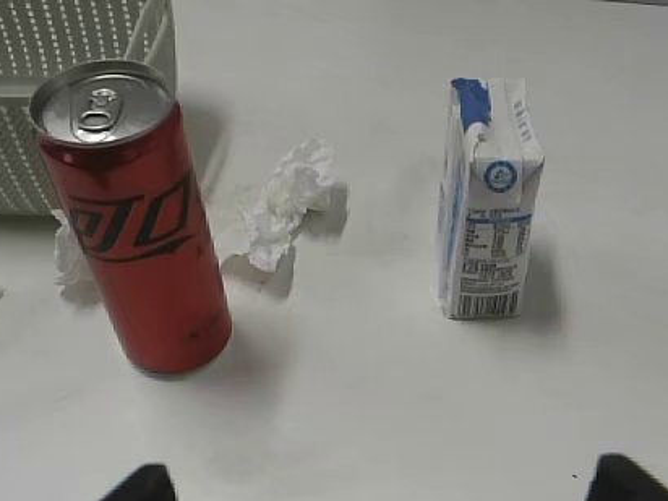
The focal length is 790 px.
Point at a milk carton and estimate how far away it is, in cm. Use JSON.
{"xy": [493, 153], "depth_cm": 34.3}
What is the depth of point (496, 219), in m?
0.361
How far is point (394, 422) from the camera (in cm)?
37.9
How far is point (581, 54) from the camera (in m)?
0.581
